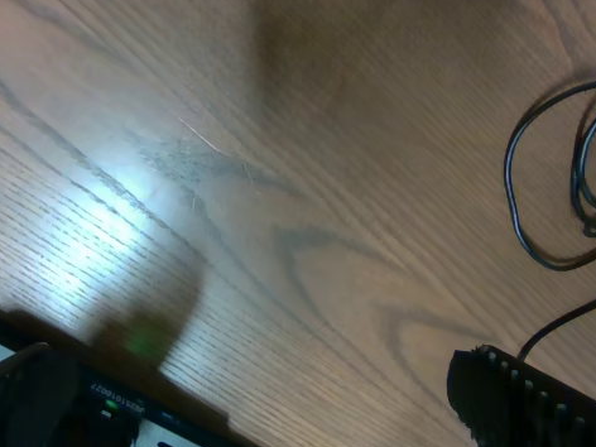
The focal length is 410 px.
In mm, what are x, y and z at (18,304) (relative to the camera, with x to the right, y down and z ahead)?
(-205, 60, 283)

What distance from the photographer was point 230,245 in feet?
0.973

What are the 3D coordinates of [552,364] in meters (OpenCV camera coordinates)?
(0.224, 0.125, 0.379)

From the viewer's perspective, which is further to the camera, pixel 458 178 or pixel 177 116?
pixel 458 178

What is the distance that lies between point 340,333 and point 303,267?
0.068 m

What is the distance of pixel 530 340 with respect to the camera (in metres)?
0.366

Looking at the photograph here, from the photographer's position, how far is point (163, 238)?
287 mm

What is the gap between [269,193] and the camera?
11.42 inches

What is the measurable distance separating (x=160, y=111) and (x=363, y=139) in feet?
0.452

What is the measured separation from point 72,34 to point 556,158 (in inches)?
13.60

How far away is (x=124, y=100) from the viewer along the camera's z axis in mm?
255

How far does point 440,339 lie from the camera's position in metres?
0.351

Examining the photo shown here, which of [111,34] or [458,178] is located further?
[458,178]

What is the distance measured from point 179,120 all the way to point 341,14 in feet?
0.406

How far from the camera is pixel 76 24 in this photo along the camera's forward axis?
0.781 ft

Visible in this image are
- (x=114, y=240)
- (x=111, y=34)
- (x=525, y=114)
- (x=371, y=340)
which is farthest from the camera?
(x=371, y=340)

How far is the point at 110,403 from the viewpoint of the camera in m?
0.288

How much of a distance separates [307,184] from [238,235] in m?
0.062

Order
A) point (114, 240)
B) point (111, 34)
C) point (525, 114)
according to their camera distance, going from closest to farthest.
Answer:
point (111, 34) < point (114, 240) < point (525, 114)

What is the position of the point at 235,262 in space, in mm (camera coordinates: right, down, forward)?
(-47, 28, 301)

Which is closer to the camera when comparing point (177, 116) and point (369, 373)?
point (177, 116)

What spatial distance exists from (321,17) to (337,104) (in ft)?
0.181

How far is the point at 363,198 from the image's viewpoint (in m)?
0.303
